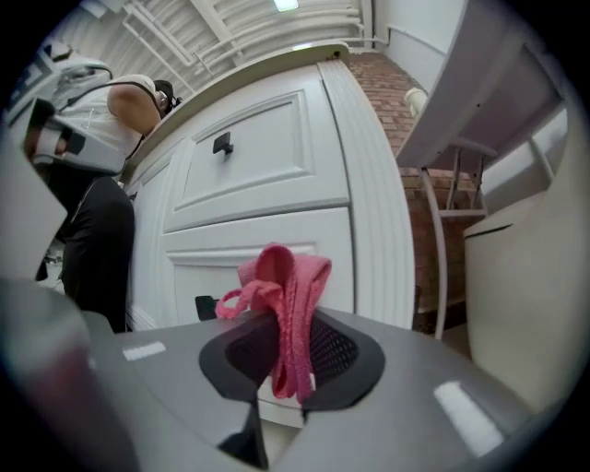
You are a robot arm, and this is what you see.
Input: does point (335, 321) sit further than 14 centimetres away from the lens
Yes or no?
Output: no
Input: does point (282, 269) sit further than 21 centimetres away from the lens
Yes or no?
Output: no
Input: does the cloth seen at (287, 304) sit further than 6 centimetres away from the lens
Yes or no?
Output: yes
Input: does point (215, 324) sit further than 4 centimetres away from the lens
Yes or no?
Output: yes
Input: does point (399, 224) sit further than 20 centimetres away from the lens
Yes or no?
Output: no
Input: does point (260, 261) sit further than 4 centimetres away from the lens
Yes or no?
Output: yes
